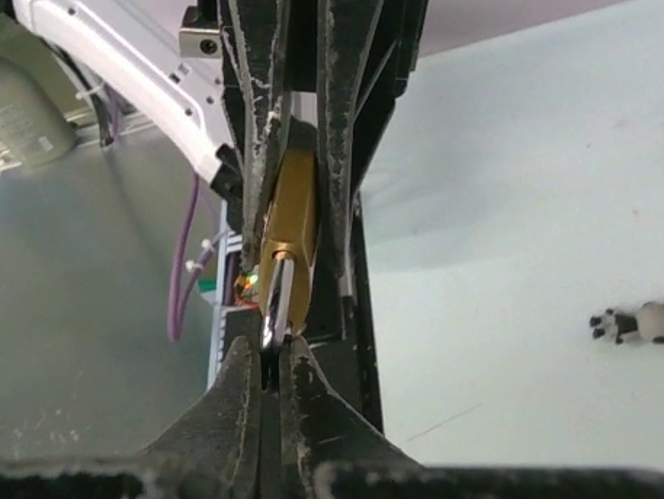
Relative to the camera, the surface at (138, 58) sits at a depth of 17.6 in.
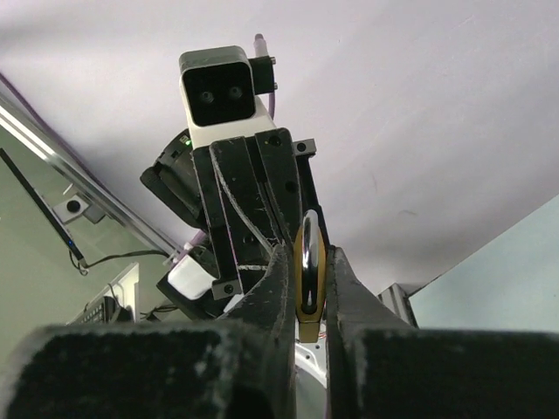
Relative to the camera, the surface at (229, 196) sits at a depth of 8.5 in.
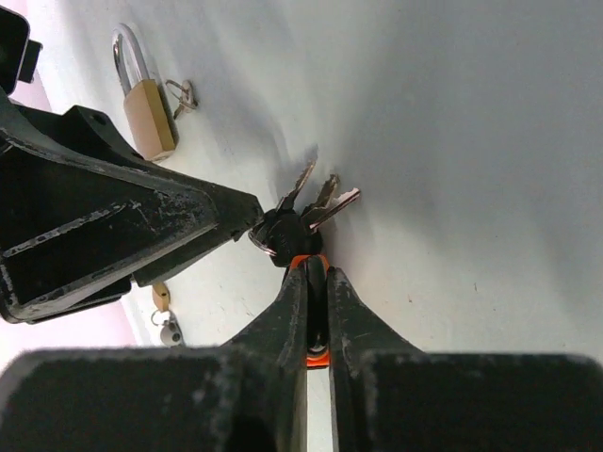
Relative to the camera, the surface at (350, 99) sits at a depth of 5.8 in.
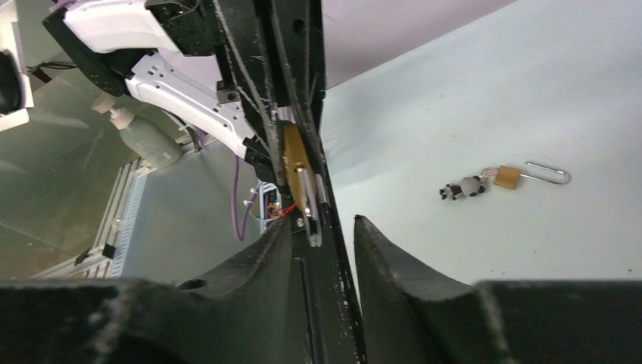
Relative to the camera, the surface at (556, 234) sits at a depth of 15.2 in.
